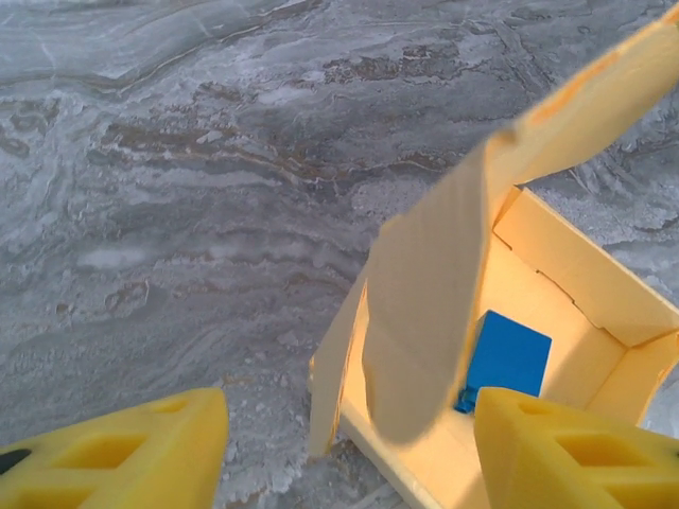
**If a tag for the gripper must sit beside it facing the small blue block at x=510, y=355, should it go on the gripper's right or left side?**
right

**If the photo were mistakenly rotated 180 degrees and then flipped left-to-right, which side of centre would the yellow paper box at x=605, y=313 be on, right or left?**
right

